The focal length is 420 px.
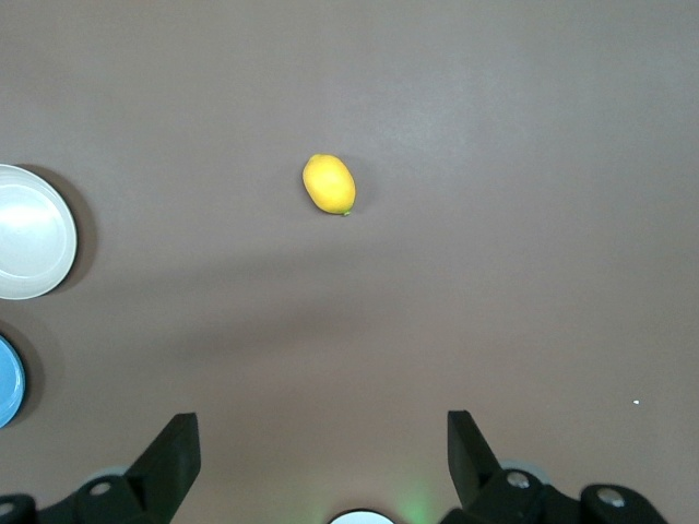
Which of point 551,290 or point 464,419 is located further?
point 551,290

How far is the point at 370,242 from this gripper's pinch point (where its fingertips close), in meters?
0.48

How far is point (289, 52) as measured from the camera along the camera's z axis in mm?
585

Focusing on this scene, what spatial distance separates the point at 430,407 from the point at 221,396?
13.33 inches

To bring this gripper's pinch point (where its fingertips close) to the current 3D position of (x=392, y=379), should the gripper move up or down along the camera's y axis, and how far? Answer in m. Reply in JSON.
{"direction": "down", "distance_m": 0.124}

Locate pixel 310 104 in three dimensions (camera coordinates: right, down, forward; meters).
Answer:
(-0.059, -0.226, 0.597)

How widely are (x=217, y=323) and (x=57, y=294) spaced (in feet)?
0.83

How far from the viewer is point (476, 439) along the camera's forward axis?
0.411 ft

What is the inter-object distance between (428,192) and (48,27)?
58.0 cm

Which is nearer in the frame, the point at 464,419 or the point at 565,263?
the point at 464,419

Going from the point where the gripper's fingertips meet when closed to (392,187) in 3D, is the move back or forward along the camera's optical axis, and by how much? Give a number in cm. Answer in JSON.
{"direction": "forward", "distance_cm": 45.3}

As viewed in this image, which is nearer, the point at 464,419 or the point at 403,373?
the point at 464,419

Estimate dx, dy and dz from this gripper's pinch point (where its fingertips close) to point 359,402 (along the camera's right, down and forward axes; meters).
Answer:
(0.023, 0.163, 0.515)

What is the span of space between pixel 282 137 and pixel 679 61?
0.56 m

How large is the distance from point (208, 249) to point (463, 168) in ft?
1.30

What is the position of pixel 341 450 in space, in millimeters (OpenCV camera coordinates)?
(-18, 308, 694)

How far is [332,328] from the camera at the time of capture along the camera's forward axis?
25.87 inches

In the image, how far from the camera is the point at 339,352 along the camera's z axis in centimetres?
66.4

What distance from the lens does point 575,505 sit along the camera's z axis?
100mm

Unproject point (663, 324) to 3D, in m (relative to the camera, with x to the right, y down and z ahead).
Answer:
(0.482, 0.095, 0.649)

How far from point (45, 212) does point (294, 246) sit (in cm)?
37.0

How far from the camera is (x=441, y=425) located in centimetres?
68.3

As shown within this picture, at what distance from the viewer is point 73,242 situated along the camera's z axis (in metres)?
0.62

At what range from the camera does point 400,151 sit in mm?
607

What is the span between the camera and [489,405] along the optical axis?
2.221ft

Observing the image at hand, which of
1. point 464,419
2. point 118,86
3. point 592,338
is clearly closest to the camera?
point 464,419

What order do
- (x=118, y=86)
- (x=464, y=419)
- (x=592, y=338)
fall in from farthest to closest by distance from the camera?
(x=592, y=338)
(x=118, y=86)
(x=464, y=419)
